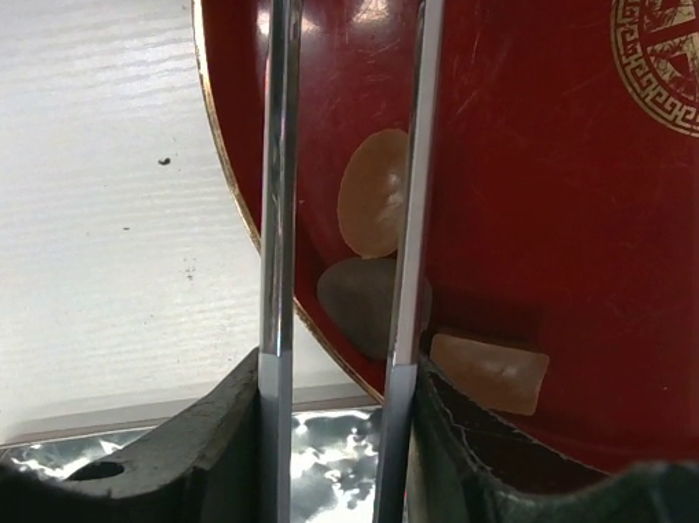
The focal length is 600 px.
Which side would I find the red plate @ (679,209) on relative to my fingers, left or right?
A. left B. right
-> B
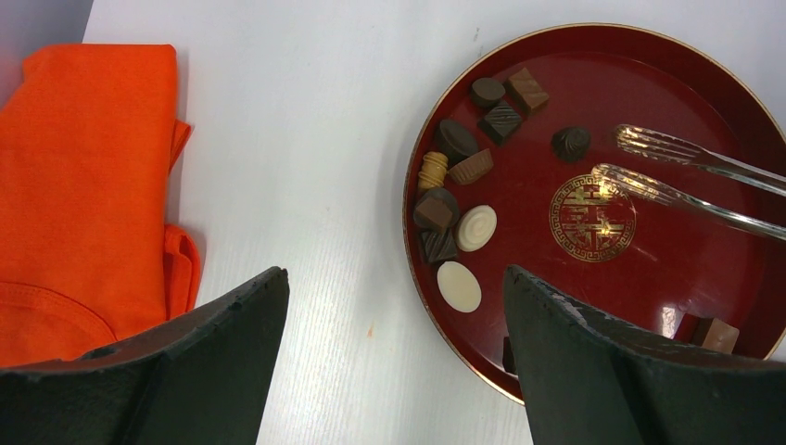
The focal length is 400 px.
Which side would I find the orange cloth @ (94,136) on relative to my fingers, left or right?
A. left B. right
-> A
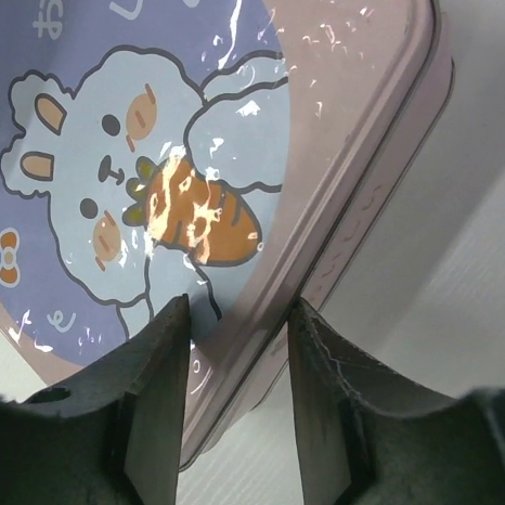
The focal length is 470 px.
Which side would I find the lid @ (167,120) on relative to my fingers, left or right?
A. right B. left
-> B
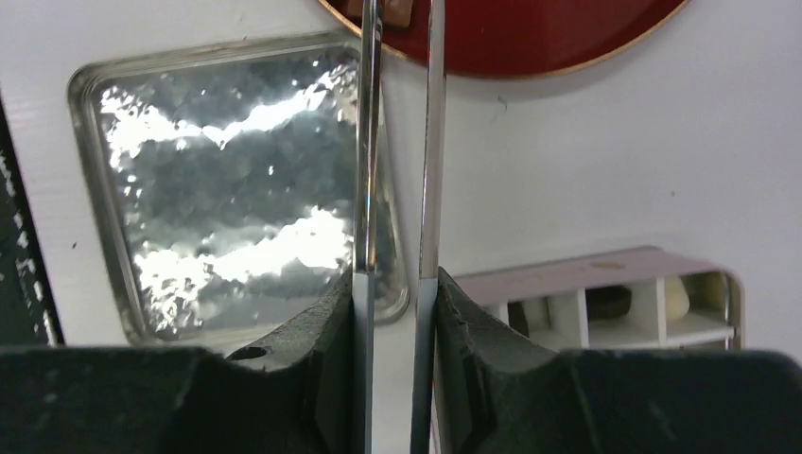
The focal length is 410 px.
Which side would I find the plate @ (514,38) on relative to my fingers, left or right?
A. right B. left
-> A
